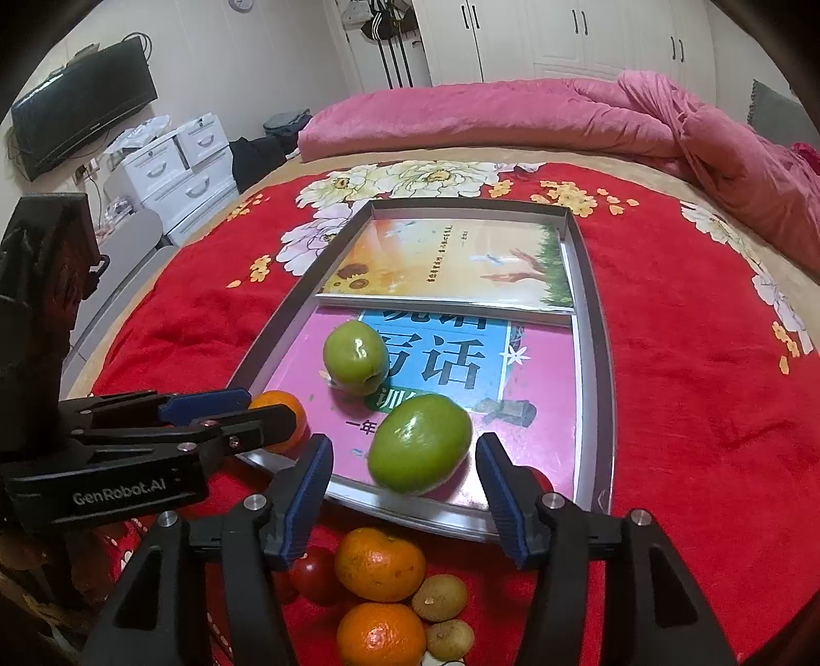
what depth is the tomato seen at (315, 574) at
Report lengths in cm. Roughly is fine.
The depth is 12 centimeters.
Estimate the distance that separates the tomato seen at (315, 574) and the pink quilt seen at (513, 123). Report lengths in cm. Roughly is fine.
Just about 73 centimeters.
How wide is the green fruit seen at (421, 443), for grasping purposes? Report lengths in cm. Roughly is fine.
Somewhere near 4 centimeters.
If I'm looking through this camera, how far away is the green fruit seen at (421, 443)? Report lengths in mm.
I'd estimate 135 millimeters.
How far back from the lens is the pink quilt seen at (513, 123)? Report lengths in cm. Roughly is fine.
Approximately 48 centimeters.
